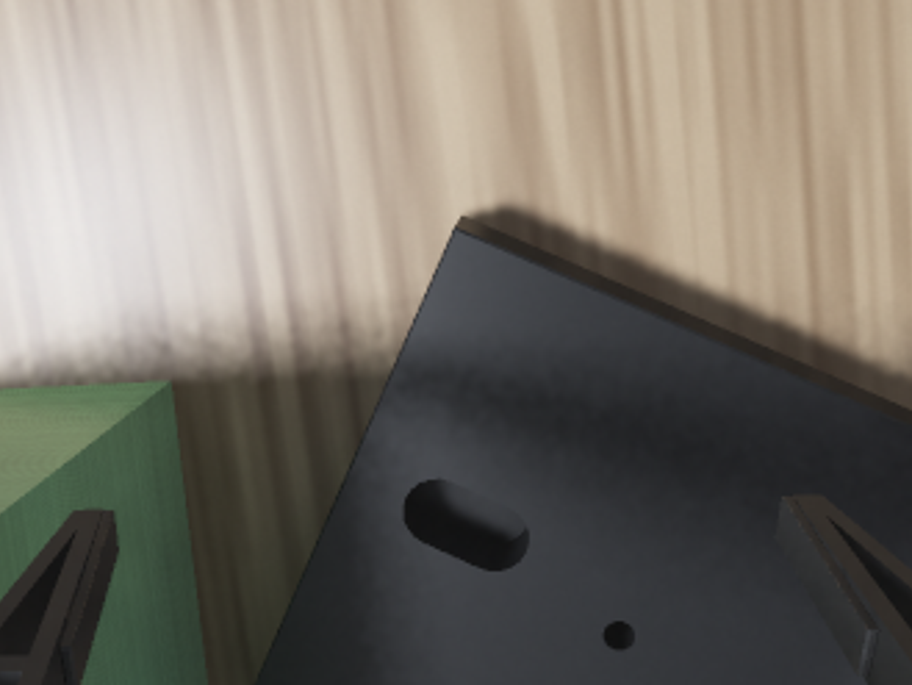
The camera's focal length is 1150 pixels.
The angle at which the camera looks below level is 77°.
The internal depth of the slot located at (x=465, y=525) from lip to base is 0.013 meters.
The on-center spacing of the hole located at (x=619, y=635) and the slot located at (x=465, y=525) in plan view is 0.033 meters.
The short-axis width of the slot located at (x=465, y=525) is 0.013 meters.
